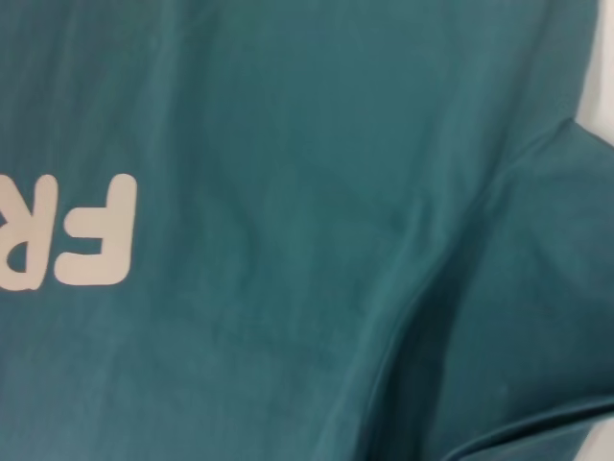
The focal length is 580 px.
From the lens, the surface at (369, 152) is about 22.9 centimetres away.
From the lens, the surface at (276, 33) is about 24.7 centimetres away.
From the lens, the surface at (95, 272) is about 24.6 centimetres away.
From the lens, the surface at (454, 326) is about 21.0 centimetres away.
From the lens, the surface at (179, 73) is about 25.3 centimetres away.
